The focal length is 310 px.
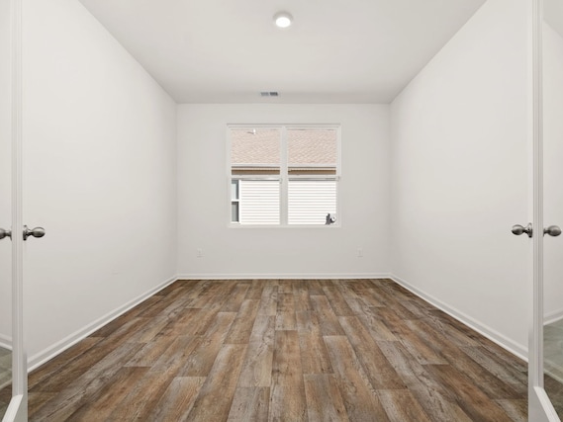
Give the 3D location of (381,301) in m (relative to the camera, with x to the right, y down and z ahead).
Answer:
(1.16, 1.05, 3.55)

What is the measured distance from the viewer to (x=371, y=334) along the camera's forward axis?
101 inches

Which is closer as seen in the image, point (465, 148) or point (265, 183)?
point (465, 148)

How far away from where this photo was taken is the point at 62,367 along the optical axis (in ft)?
6.70

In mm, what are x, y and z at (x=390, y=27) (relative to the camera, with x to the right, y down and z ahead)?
(1047, -1768, 2948)

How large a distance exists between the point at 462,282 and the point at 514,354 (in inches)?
30.9

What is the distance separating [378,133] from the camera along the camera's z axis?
4963mm

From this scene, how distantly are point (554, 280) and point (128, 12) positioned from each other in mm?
3532

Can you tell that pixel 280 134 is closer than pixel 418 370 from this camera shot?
No

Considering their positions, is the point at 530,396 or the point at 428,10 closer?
the point at 530,396

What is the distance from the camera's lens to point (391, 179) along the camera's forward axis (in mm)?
4876

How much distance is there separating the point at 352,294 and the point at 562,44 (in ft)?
10.5

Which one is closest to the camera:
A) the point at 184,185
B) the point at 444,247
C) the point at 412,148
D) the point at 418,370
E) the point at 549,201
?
the point at 549,201

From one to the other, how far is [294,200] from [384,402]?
370 centimetres

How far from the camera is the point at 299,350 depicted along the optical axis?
226cm

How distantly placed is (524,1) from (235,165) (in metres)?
3.89

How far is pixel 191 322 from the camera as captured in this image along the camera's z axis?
9.52 feet

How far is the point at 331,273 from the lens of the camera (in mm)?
4919

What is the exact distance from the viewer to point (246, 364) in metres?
2.05

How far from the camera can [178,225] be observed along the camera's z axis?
4.94 metres

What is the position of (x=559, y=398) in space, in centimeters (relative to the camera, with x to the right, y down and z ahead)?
(115, 78, 126)

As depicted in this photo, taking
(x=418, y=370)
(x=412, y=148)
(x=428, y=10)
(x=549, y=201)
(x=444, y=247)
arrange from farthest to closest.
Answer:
(x=412, y=148) → (x=444, y=247) → (x=428, y=10) → (x=418, y=370) → (x=549, y=201)

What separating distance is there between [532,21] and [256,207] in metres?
4.08
